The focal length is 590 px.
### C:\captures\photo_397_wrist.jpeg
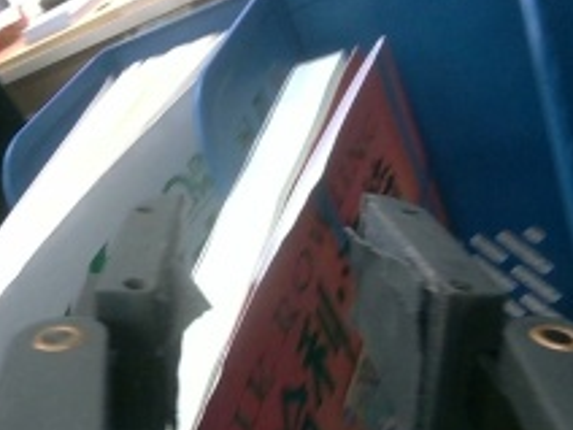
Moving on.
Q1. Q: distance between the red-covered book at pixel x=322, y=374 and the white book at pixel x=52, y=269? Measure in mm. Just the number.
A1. 75

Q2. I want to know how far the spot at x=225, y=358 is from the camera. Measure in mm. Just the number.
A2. 118

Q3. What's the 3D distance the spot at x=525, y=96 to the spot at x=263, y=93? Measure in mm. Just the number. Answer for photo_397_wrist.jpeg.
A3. 96

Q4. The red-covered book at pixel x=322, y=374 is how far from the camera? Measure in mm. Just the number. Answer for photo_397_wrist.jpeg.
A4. 152

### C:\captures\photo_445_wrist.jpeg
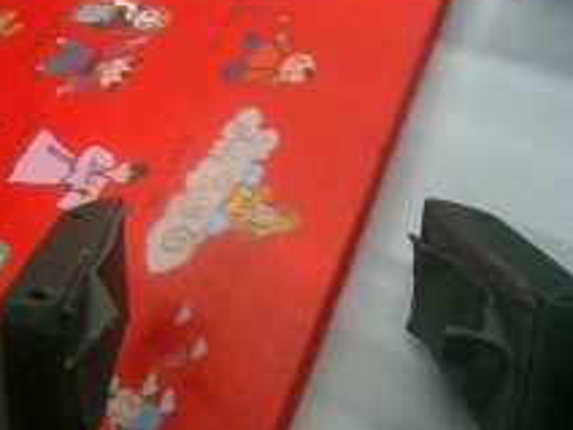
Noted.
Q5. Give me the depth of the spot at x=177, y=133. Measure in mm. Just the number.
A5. 139

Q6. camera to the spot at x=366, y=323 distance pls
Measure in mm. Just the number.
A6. 116

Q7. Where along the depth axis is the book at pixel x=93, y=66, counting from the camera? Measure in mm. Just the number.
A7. 164

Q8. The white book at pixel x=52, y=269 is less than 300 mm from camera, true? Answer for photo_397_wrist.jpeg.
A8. yes

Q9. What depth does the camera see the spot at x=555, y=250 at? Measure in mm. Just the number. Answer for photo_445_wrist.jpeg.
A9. 116

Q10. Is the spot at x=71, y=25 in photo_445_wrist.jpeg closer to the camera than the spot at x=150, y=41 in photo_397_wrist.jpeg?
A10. yes

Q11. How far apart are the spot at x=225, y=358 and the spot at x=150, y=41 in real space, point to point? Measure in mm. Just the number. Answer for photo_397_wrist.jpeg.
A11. 161

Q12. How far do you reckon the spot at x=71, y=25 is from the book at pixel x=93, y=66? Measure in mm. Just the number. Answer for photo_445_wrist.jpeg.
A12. 22

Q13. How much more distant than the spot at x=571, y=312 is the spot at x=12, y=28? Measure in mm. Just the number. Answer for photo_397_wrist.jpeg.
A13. 1505

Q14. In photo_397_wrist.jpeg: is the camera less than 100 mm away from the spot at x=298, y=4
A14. no

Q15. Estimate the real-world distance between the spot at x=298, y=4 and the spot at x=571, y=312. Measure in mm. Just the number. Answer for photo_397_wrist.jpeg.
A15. 187

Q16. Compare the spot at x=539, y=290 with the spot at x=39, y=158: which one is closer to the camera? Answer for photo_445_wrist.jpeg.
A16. spot at x=539, y=290

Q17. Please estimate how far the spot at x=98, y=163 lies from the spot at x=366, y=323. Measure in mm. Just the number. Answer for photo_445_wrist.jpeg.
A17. 74

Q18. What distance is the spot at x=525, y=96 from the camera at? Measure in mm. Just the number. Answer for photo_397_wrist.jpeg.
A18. 219

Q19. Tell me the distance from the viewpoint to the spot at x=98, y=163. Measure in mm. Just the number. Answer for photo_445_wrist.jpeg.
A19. 140

